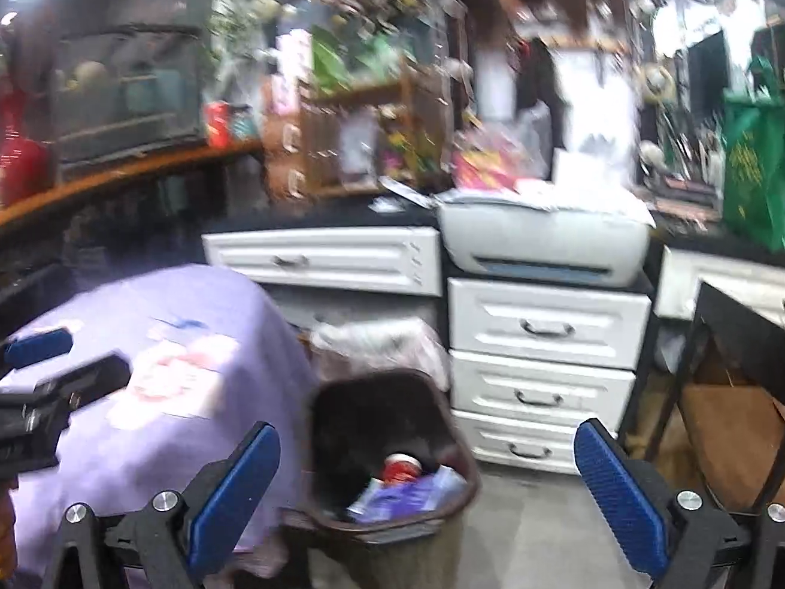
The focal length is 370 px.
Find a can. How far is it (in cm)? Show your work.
Pixel: (400, 467)
Endpoints: (381, 473), (420, 463)
Size in the image = √((420 - 381)² + (473 - 463)²) = 40 px
Real size ≈ 7.5 cm
Depth = focal length × real size / size in the image = 370 × 7.5 / 40 = 69.4 cm
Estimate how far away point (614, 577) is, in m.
0.646
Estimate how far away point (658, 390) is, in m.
0.883
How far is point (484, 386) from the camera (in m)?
0.865
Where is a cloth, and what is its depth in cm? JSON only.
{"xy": [187, 411], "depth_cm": 25.7}
